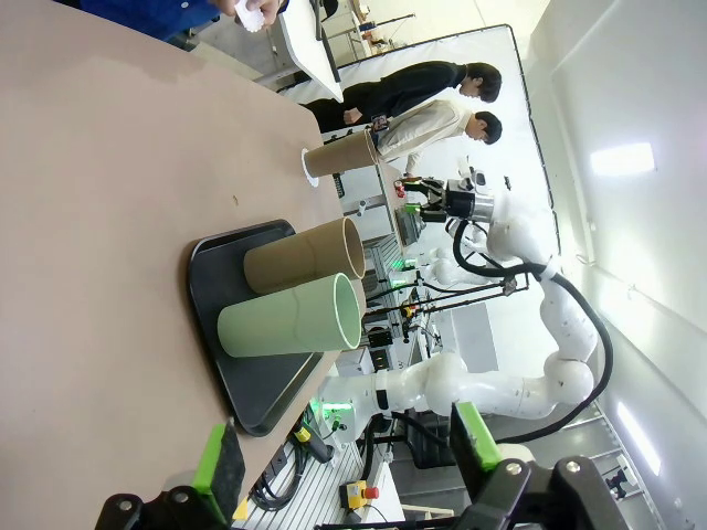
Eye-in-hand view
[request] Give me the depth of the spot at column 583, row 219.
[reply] around 3.85 m
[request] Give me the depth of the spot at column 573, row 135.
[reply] around 3.61 m
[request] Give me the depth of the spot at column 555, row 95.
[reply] around 3.74 m
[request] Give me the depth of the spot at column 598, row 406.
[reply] around 3.80 m
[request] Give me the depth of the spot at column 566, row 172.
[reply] around 3.98 m
